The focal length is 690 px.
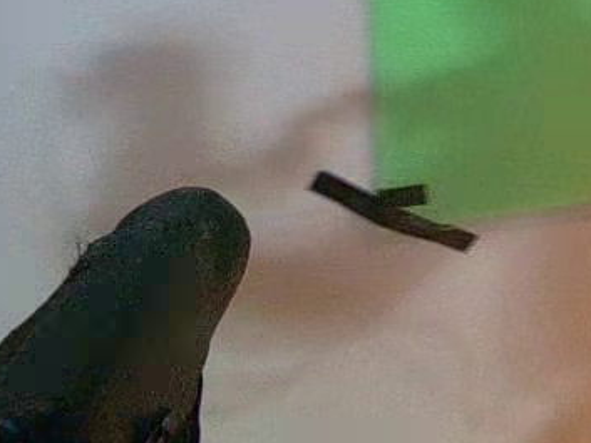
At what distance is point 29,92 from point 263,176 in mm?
127

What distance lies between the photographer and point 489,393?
57.1 cm

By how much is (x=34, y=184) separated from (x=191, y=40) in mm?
122

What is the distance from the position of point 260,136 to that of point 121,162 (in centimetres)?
7.6

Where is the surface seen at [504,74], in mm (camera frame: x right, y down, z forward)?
(117, -82, 366)

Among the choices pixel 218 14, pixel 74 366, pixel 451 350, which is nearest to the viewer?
pixel 74 366

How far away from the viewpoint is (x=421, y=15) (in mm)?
339

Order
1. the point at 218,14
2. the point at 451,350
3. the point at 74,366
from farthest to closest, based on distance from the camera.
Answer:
1. the point at 451,350
2. the point at 218,14
3. the point at 74,366

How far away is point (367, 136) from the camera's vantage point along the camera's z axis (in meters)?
0.386

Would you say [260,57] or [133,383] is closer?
[133,383]

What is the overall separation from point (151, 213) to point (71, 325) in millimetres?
25

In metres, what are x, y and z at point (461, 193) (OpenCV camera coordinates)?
(0.104, -0.018, 0.420)

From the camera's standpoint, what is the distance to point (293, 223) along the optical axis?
0.423 meters

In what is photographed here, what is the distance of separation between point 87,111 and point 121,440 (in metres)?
0.314

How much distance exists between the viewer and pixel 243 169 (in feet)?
1.293

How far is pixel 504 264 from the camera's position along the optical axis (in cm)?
46.7

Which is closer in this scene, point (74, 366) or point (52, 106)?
point (74, 366)

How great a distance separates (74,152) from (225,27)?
0.354 ft

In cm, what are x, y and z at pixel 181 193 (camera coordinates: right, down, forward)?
(-1.6, -0.4, 10.0)

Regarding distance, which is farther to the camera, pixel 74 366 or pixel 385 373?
pixel 385 373

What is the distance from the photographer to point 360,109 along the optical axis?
0.374 metres

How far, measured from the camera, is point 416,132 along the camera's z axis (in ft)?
1.268

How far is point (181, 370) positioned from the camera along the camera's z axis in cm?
8.2
